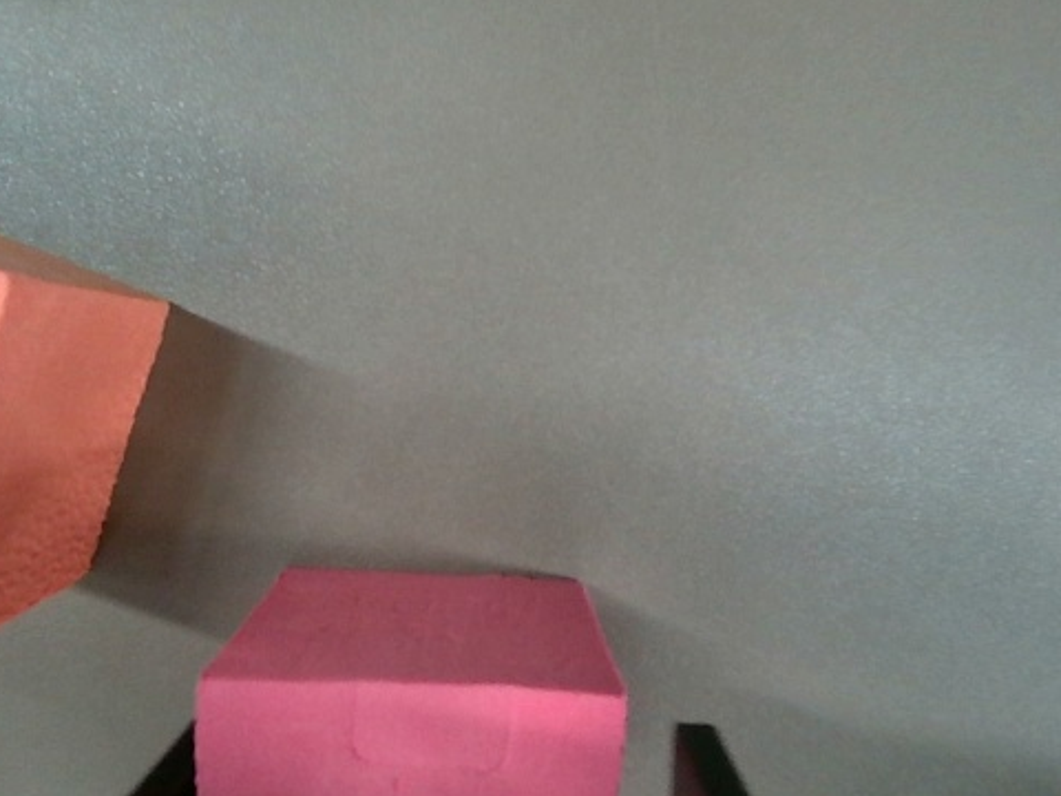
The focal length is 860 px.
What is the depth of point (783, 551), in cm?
17.9
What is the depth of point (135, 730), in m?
0.18
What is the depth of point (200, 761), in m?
0.12
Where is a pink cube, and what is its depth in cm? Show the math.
Position in the image: (407, 735)
Opposite edges: (197, 773), (620, 773)
Span in the image = 620 − 197 = 423 px
Real span ≈ 5.9 cm
Depth = focal length × real span ÷ span in the image = 860 × 5.9 ÷ 423 = 12.0 cm
